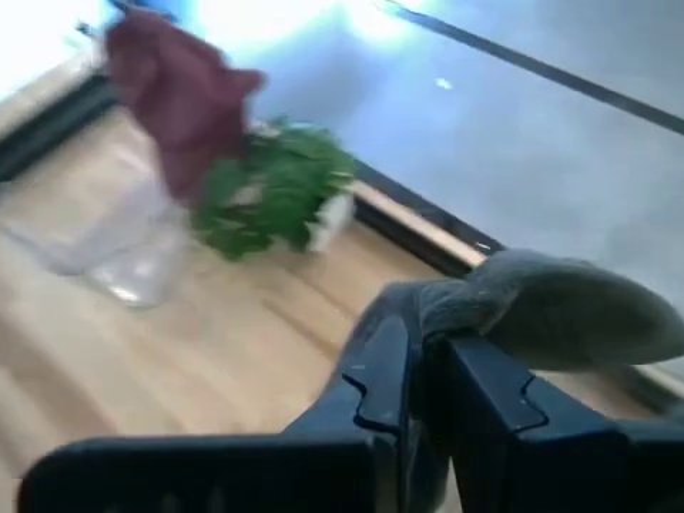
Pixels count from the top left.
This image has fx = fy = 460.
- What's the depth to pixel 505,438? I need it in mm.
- 58 millimeters
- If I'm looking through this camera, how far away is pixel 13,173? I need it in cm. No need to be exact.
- 67 centimeters
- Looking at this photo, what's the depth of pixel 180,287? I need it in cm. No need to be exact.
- 54 centimeters
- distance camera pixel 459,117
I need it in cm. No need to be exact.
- 150 centimeters
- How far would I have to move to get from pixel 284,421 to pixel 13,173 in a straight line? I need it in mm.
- 526 millimeters
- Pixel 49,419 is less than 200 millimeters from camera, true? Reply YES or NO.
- NO
